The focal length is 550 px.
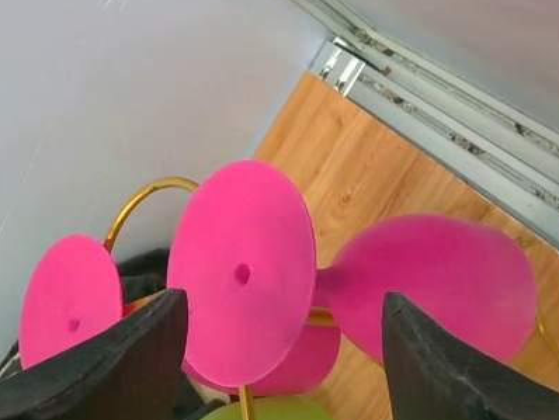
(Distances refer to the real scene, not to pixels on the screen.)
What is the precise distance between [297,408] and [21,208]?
376mm

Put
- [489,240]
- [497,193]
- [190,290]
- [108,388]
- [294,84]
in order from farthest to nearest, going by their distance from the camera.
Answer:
[294,84] > [497,193] > [489,240] > [190,290] > [108,388]

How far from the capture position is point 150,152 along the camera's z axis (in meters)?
0.616

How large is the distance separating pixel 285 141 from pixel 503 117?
24.7cm

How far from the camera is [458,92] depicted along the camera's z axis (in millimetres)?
551

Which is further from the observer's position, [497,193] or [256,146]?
[256,146]

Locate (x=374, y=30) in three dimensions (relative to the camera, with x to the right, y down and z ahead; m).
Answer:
(0.109, -0.205, 0.629)

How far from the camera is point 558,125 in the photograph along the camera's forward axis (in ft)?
1.499

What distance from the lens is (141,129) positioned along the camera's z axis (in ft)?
1.945

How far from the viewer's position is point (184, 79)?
0.589 metres

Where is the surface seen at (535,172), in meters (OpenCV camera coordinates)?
(0.231, -0.034, 0.482)

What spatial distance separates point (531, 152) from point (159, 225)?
1.412ft

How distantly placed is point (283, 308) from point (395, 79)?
48.8cm

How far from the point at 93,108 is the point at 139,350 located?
488 millimetres

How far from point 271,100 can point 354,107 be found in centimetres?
11.9

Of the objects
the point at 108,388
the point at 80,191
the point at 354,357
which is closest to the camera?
the point at 108,388

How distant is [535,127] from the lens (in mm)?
503

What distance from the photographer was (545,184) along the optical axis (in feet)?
1.551

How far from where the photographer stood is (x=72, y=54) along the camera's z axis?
51.0 centimetres

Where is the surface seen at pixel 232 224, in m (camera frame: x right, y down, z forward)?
(-0.016, 0.005, 0.189)

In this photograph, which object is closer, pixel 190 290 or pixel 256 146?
pixel 190 290

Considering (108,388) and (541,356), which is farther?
(541,356)

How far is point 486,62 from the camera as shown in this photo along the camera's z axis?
1.304ft
